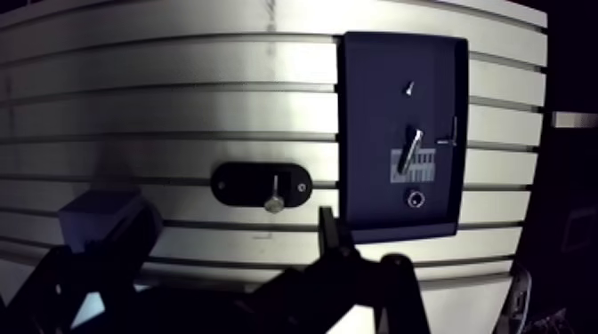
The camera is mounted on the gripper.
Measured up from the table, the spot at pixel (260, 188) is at 0.018 metres.
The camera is 0.338 metres above the table.
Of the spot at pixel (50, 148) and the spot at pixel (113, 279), the spot at pixel (113, 279) is higher.
